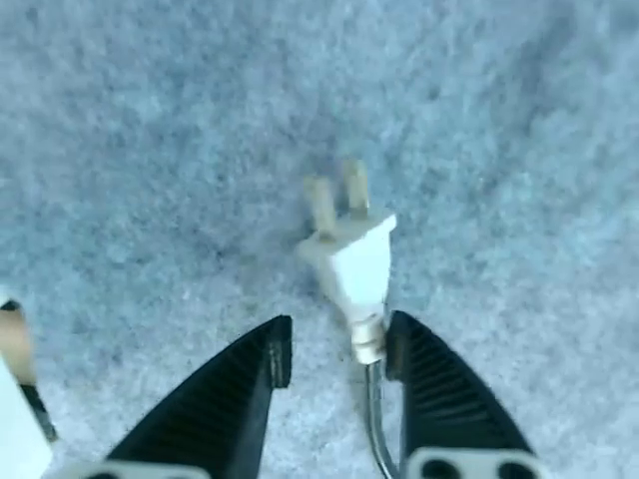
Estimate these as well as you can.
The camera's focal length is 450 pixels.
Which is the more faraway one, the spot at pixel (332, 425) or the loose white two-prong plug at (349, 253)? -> spot at pixel (332, 425)
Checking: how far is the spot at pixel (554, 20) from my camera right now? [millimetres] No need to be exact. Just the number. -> 94
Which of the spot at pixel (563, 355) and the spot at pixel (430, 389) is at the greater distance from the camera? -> spot at pixel (563, 355)
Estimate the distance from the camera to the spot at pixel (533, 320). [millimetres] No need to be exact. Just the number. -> 128
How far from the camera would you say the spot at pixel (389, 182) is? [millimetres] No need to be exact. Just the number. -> 111
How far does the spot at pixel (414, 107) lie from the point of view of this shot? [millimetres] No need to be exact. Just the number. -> 103
